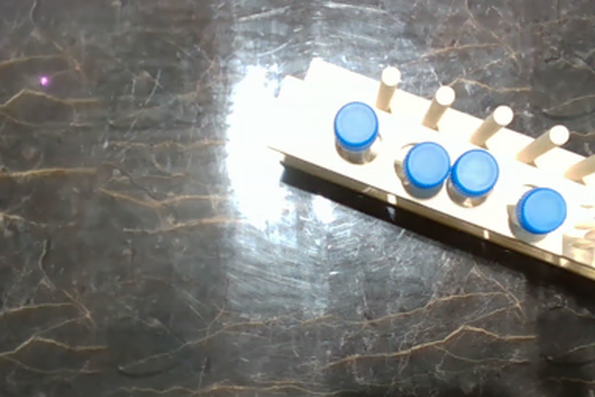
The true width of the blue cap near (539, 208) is 0.022 m.
